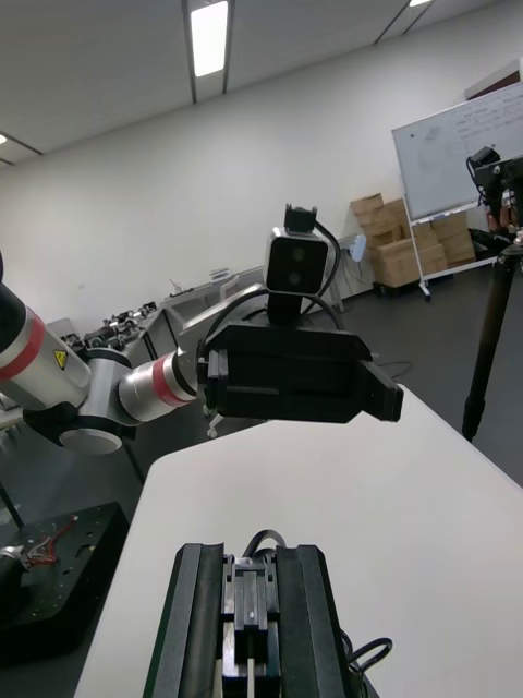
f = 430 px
Which one is farther, camera-wise: the pale table near 328,514 or the surface at 207,264?
=> surface at 207,264
What is the depth value of the surface at 506,617, in cm?
=> 50
Looking at this photo, what's the depth of the surface at 326,510, in cm?
=> 78
Calculate the distance from the surface at 216,79 to the pale table near 328,514. Give it in cm.
=> 476
Give me the depth of the surface at 148,206. Give it in cm.
=> 487
In this picture, how far from the camera is the surface at 38,531, in cm?
=> 212
Checking: how far is the surface at 38,531 from the surface at 148,206, in cm?
=> 375
